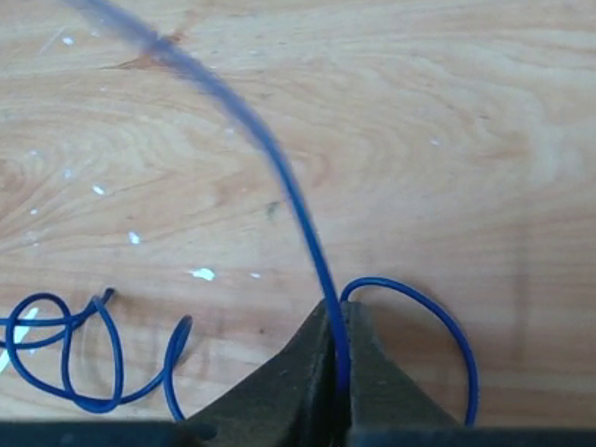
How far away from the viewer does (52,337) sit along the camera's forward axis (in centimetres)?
19.3

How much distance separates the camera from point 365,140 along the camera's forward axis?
162 millimetres

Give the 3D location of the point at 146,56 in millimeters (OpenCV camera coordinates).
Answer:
(-45, -50, 199)

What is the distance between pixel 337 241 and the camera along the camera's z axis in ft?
0.523

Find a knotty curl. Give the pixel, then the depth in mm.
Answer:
(74, 348), 188 mm

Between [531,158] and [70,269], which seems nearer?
[531,158]

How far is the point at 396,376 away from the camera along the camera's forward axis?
0.097 m

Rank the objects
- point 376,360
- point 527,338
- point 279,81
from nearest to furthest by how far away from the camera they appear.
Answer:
point 376,360
point 527,338
point 279,81

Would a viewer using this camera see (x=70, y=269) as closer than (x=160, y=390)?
No

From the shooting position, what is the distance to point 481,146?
14.8 cm

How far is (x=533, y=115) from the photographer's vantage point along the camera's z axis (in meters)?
0.144

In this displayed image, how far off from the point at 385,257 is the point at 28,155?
0.125 metres

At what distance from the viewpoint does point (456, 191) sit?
0.149 m

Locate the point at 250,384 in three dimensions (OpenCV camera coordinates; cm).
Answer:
(-0.7, 2.4, 9.7)

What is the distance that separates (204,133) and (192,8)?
4.1 centimetres

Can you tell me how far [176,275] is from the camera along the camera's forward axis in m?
0.178

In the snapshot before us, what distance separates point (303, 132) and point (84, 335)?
0.280 feet
